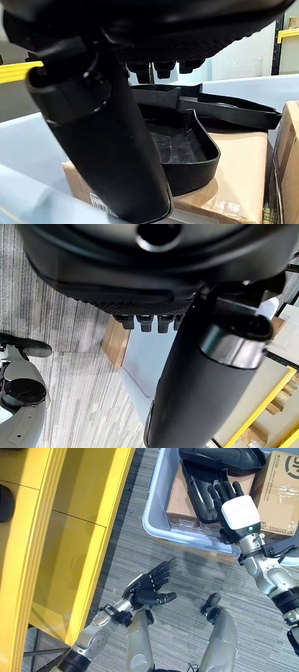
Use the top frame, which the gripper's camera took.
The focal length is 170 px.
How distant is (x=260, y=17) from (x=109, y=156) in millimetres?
61

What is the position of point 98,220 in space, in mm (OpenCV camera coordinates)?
(-26, 54, 83)

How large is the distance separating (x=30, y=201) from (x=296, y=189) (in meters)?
0.18

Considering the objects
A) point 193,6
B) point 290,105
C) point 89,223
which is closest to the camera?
point 193,6

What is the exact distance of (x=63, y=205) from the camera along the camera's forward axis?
0.09 m

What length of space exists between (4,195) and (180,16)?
0.473 feet

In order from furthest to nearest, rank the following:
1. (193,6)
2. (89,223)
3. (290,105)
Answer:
(290,105)
(89,223)
(193,6)

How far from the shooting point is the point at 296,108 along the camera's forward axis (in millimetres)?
240

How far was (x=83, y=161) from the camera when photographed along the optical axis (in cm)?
6.0

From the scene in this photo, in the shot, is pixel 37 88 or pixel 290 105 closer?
pixel 37 88

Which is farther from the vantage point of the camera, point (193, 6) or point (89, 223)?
point (89, 223)

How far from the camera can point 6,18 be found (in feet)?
0.16

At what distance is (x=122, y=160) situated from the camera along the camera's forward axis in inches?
2.41

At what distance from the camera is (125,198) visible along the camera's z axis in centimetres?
7.0

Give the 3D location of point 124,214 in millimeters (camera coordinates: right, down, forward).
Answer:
(-11, 46, 76)

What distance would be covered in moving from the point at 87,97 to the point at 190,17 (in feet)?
0.11

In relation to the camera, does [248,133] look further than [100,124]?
Yes

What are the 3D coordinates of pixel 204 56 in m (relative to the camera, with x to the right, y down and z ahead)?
(0.022, -0.022, 0.070)

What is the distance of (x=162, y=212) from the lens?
0.261 feet

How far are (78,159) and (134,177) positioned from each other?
2.2cm

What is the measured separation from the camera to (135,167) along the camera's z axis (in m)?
0.06

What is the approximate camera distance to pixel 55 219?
8.5cm
